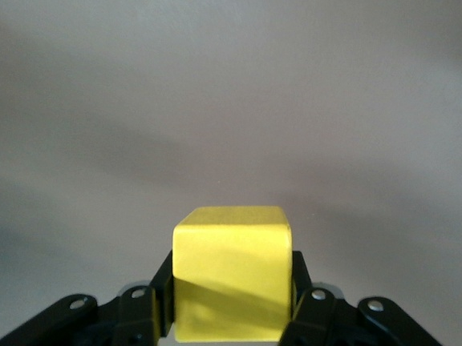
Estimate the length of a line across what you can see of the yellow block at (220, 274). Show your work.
Actual span ≈ 4.8 cm
Endpoints: (173, 274), (290, 274)
Span in pixels = 290 - 173 = 117 px
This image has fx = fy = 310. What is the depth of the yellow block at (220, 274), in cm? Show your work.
Distance = focal length · actual span / span in pixels = 310 · 4.8 / 117 = 12.7 cm
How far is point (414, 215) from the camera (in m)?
0.352
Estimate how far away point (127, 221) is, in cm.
38.8
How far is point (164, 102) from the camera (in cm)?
34.8
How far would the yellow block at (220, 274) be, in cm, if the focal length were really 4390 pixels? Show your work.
Distance = focal length · actual span / span in pixels = 4390 · 4.8 / 117 = 180.1 cm
